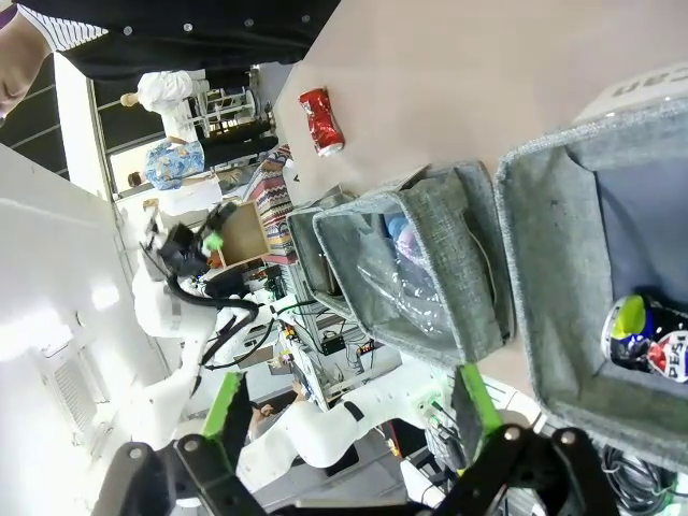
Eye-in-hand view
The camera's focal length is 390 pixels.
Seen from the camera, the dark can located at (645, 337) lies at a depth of 21.5 cm.
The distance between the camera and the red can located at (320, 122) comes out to 67.6 cm.
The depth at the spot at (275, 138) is 394.6 cm.
